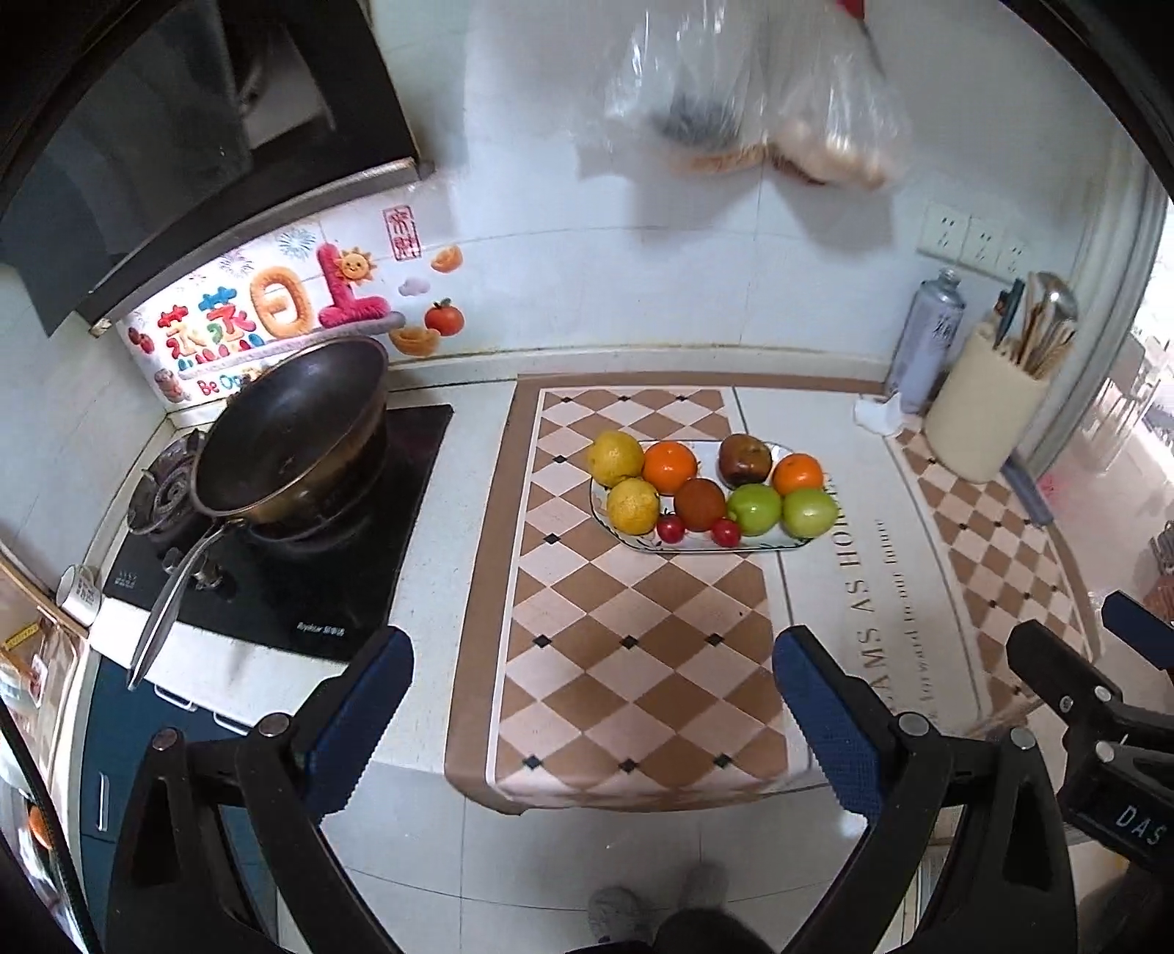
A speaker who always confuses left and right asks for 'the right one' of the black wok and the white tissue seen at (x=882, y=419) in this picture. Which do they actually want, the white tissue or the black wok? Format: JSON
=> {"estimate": "the black wok"}
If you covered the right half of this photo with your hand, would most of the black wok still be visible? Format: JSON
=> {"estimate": "yes"}
